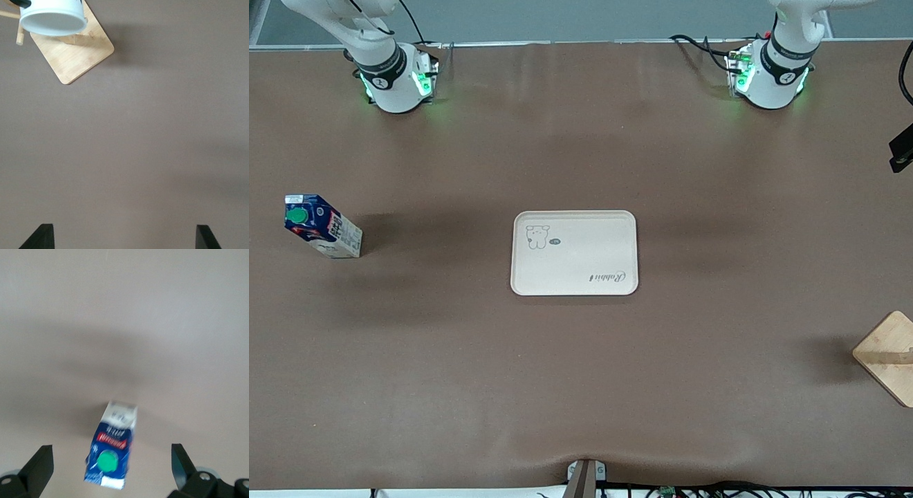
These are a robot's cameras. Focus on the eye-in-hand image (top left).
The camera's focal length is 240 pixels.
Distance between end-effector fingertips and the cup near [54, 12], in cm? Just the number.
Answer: 30.4
